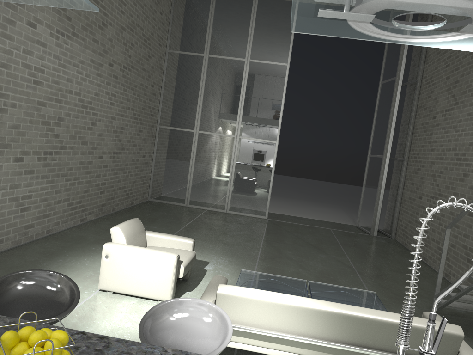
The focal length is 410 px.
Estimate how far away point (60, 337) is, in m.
1.248
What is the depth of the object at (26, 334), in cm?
129.4
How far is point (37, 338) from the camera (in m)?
1.225
